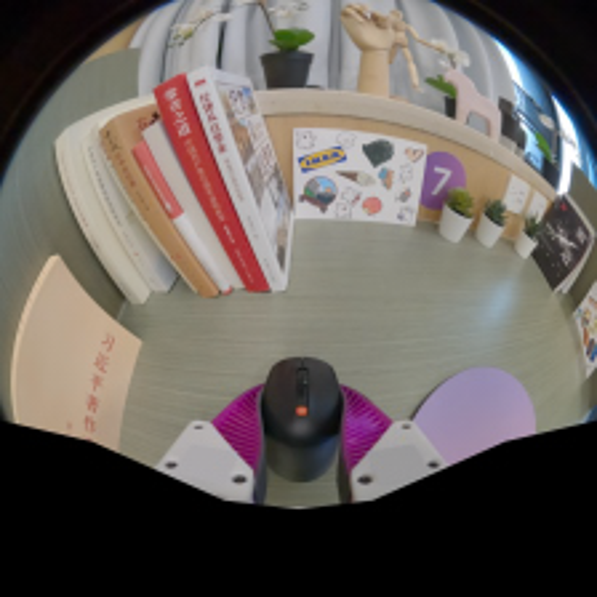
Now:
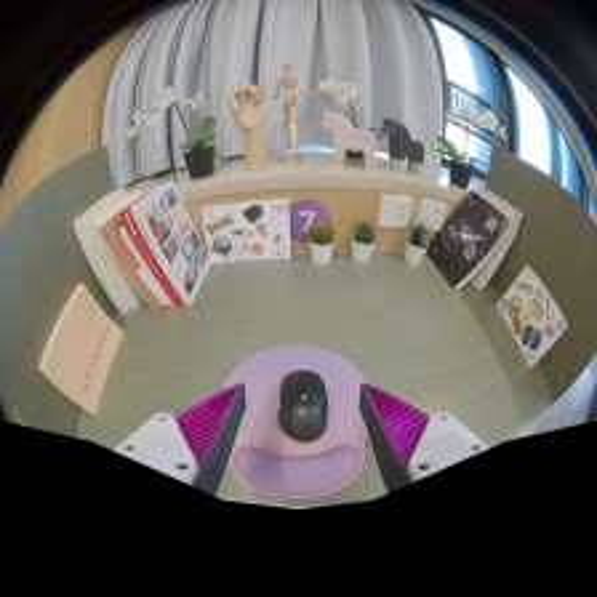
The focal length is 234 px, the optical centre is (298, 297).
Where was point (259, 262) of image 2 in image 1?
[372, 226]
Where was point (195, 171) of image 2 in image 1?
[281, 81]
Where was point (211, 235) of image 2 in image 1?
[305, 174]
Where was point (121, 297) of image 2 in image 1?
[134, 272]
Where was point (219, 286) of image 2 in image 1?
[326, 258]
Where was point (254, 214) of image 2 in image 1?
[380, 154]
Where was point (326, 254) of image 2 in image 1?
[461, 229]
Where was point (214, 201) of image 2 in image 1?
[318, 121]
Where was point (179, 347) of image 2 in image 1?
hidden
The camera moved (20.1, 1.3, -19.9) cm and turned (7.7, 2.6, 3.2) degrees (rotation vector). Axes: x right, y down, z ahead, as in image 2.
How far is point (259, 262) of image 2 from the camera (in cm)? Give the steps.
In image 1: (372, 226)
Lens distortion: too large to triangulate
Estimated depth ≈ 57.7 cm
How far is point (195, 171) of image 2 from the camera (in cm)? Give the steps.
In image 1: (281, 81)
Lens distortion: too large to triangulate
Estimated depth ≈ 48.1 cm
